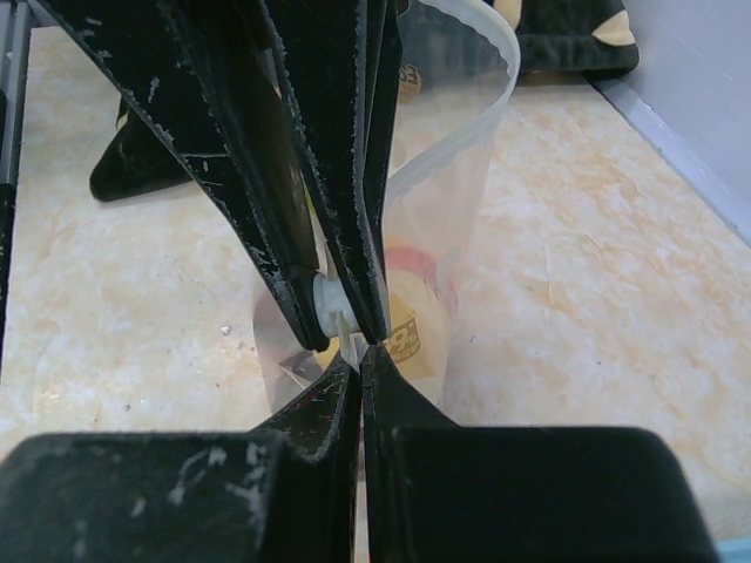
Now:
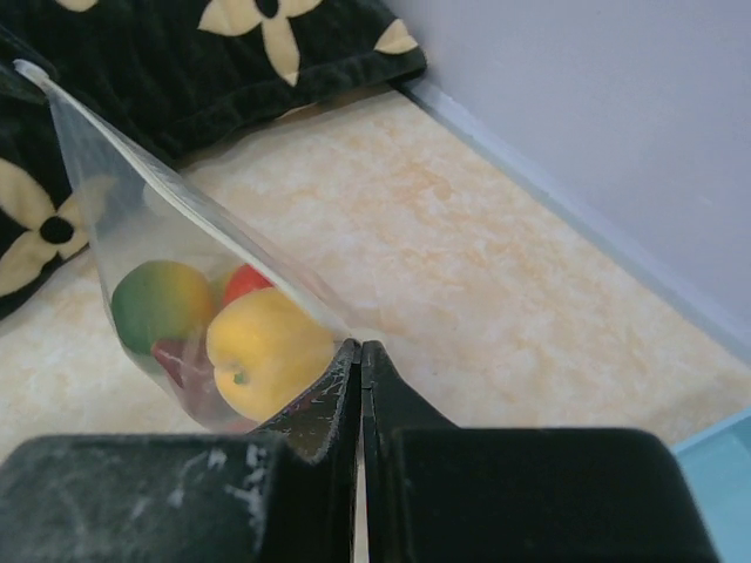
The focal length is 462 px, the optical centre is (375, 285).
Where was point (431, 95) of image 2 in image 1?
[626, 99]
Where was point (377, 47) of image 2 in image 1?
[595, 33]
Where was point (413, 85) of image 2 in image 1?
[609, 85]
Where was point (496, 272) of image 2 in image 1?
[677, 285]
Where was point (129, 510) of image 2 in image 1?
on the gripper
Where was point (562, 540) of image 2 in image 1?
on the gripper
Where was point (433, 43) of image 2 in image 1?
[648, 46]
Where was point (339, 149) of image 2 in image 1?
[526, 123]
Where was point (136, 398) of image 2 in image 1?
hidden
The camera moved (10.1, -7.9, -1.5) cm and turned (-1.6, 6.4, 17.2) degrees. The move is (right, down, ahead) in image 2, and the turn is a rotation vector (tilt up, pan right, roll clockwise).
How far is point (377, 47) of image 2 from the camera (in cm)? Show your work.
Same point in image 1: (595, 33)
Lens distortion: small
With the camera's turn undone = (595, 33) rotated by (1.6, -6.4, -17.2) degrees = (456, -20)
Shift in x = 456 − 377 = 79 px
Pixels from centre = 456 − 375 = 81 px
Depth = (focal length × move right − pixels from centre × move ahead) ÷ shift = (462 × 10.1 − 81 × (-1.5)) ÷ 79 = (4666.2 − (-121.5)) ÷ 79 = 4787.7 ÷ 79 = 60.6 cm
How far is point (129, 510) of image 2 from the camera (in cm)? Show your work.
Same point in image 1: it moves with the camera, so can't triangulate
Estimated depth ≈ 3.0 cm
